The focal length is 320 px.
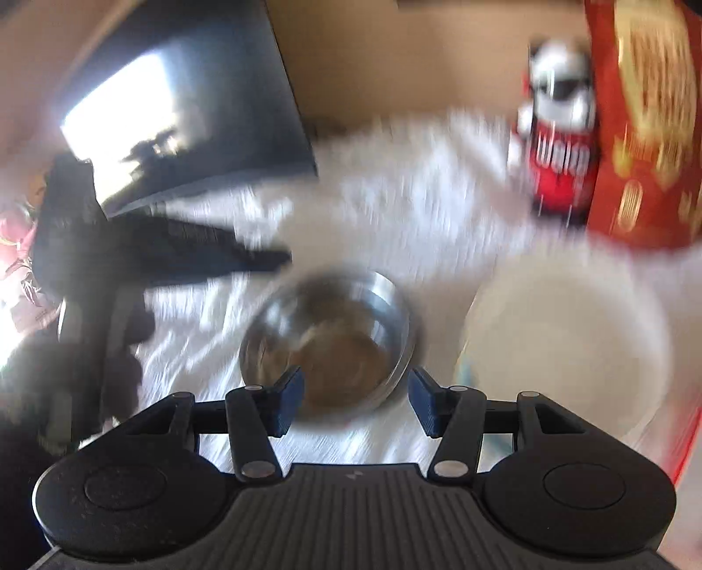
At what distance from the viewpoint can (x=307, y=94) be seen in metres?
0.491

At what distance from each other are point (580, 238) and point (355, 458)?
1.248ft

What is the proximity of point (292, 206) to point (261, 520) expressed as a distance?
0.466 m

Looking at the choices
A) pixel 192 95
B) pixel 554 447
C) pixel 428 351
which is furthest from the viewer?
pixel 192 95

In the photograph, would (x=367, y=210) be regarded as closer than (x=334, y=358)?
No

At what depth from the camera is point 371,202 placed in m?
0.462

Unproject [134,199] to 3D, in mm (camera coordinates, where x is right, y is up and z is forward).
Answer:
(-563, 245, 671)

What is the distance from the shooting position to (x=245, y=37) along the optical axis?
1.028 feet

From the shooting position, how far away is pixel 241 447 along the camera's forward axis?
0.203 feet

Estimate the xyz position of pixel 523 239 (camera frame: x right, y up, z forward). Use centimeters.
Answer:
(21.8, 7.2, 37.9)

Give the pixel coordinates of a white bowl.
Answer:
[566, 346]

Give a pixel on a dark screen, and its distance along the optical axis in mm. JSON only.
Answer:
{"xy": [188, 109], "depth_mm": 428}

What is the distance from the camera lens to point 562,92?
0.234 meters

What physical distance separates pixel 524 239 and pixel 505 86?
8.84 inches

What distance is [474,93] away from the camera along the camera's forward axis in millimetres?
387

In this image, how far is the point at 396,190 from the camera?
0.458 m

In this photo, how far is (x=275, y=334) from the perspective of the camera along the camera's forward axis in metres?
0.352

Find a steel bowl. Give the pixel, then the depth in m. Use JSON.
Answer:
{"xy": [333, 337], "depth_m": 0.362}

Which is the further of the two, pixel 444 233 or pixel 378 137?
pixel 378 137

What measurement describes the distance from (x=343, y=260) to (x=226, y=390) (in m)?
0.231
